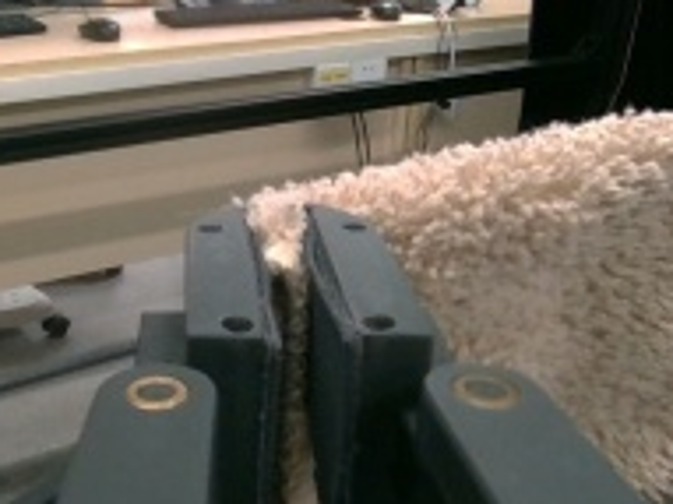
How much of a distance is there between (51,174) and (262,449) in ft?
4.217

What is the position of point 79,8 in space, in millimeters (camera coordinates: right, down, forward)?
(-544, -518, 1537)

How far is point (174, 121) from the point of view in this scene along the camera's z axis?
101.1cm

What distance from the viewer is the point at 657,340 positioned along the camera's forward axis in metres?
0.158

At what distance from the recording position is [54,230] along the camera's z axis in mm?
1304

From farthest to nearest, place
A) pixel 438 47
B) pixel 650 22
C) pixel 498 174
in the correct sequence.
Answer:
1. pixel 438 47
2. pixel 650 22
3. pixel 498 174

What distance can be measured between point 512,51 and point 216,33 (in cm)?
67.2

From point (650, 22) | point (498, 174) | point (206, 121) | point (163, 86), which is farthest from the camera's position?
point (650, 22)

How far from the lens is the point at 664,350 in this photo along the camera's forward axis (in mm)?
159

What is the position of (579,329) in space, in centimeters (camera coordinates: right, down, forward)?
(4.4, 1.4, 15.3)

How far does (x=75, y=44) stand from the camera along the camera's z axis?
1269mm

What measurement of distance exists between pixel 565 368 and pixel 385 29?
4.812ft

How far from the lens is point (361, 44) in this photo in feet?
4.892

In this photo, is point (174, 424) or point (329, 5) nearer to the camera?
point (174, 424)

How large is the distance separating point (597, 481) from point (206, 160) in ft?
4.609

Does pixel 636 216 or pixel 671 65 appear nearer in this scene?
pixel 636 216

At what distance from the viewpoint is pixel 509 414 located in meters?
0.069

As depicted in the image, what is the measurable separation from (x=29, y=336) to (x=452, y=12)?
1.195 metres

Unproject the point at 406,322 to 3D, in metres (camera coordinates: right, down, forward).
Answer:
(0.007, 0.007, 0.080)

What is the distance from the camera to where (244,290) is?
8.5 centimetres

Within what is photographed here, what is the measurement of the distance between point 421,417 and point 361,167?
1.585 meters

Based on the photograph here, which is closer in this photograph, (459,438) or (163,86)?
(459,438)

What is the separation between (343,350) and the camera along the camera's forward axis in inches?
3.10
